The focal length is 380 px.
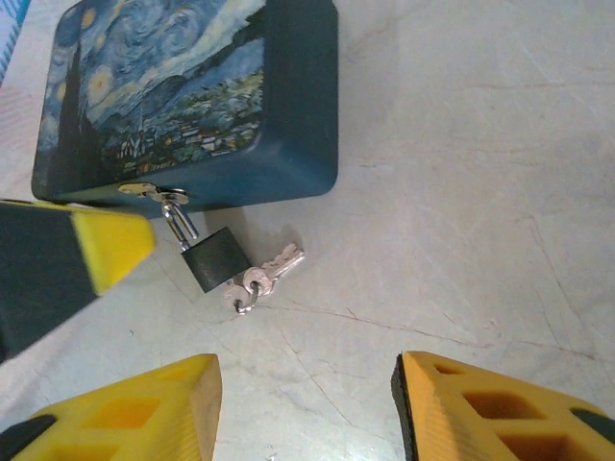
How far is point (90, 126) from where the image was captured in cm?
20.5

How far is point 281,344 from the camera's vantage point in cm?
21.0

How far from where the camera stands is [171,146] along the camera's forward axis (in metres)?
0.170

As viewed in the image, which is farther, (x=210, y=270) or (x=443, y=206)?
(x=210, y=270)

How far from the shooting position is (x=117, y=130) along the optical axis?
19.2 centimetres

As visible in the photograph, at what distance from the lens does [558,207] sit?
15.7 cm

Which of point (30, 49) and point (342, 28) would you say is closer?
point (342, 28)

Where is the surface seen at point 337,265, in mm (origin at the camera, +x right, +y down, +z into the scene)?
(19, 18, 202)

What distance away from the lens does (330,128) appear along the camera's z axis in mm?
203

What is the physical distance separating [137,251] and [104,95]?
9.7 cm

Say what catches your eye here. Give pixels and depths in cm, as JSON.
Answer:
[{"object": "key", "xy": [279, 265], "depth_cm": 22.0}, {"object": "small dark-bodied padlock", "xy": [217, 256], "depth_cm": 21.8}, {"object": "blue starry-night tin", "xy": [193, 106], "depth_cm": 16.8}]

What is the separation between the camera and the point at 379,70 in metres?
0.209

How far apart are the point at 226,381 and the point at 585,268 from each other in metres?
0.190

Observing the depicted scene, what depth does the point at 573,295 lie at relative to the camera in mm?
149

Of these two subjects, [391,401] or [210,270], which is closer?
[391,401]

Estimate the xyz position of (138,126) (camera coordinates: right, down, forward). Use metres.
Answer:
(-0.080, -0.052, 0.184)

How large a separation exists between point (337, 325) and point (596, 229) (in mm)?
120

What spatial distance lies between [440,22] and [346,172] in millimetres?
92
